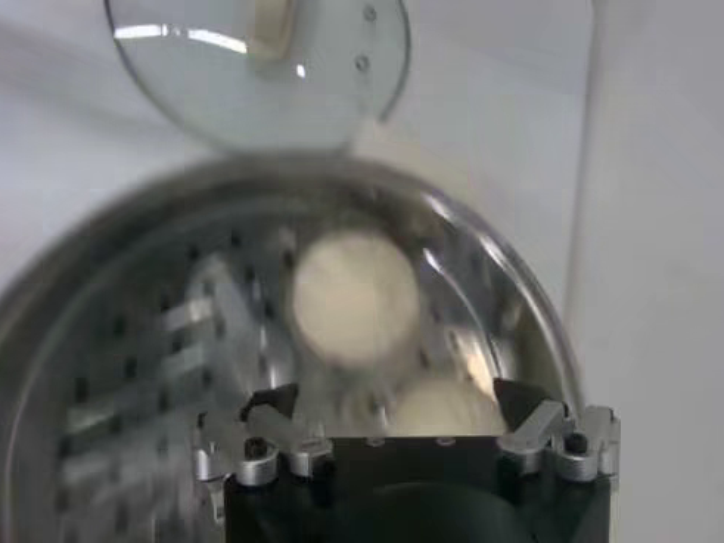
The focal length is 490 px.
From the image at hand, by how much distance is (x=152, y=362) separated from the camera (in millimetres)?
264

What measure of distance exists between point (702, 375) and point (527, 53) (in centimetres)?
38.4

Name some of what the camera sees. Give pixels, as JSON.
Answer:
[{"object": "glass cover", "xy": [255, 67]}]

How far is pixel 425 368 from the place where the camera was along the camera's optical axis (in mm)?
310

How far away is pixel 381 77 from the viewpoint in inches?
19.39

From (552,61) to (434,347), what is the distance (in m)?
0.424

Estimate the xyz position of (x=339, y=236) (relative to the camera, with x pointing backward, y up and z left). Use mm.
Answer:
(-284, 20, 13)

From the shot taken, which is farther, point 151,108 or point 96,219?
point 151,108

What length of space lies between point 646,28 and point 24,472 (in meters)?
0.668

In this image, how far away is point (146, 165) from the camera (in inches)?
16.43

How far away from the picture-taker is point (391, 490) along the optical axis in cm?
13.6

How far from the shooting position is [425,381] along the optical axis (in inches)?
11.75

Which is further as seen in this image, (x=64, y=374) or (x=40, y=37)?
(x=40, y=37)

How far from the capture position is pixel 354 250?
0.893 feet

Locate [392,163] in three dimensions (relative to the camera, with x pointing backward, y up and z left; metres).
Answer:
(-0.484, 0.107, -0.031)

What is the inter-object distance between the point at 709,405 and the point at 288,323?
0.342 meters

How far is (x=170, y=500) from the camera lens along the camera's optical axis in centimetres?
25.8

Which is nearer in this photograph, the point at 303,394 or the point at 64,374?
the point at 64,374
